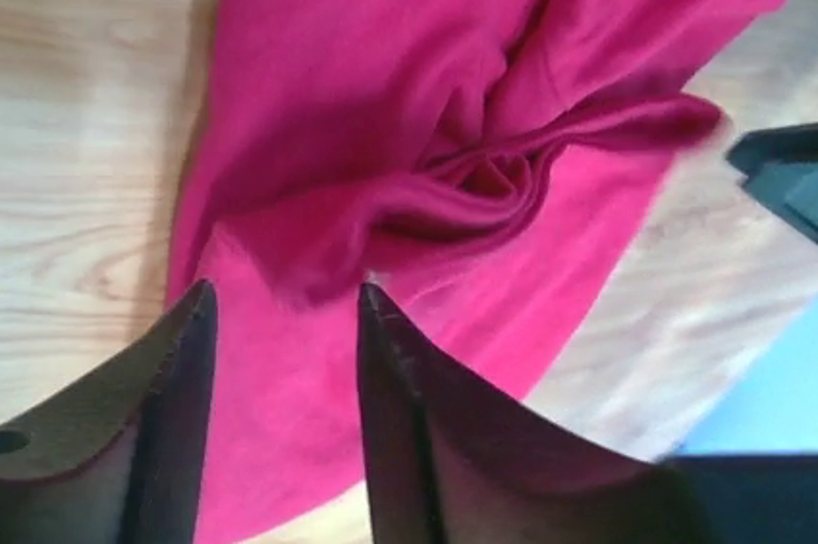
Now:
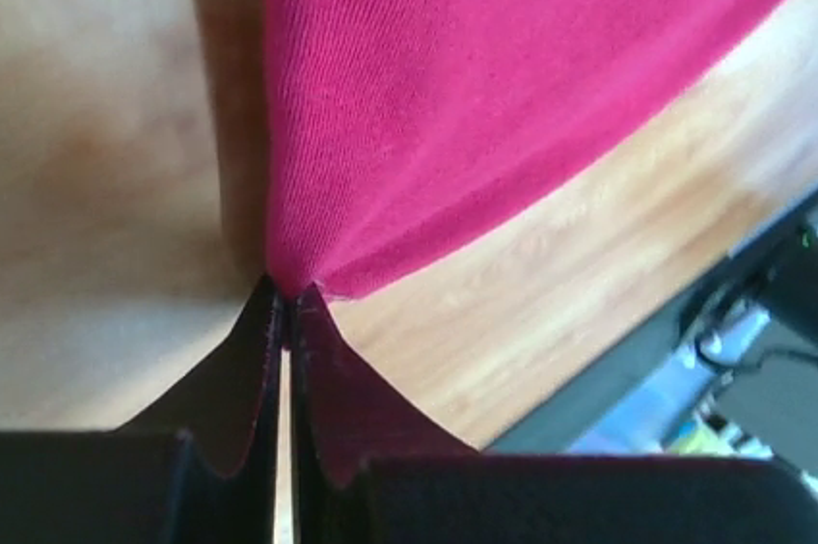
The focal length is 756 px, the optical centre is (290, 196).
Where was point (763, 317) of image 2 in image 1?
out of view
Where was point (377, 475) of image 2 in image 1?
on the gripper
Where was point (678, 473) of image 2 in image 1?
on the gripper
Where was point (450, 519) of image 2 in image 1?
on the gripper
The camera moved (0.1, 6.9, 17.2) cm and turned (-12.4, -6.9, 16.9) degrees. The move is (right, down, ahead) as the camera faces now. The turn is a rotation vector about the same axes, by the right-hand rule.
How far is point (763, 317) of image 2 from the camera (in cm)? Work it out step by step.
Same point in image 1: out of view, so can't triangulate
Depth ≈ 53.2 cm
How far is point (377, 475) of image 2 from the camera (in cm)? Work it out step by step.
Same point in image 1: it moves with the camera, so can't triangulate
Depth ≈ 3.4 cm
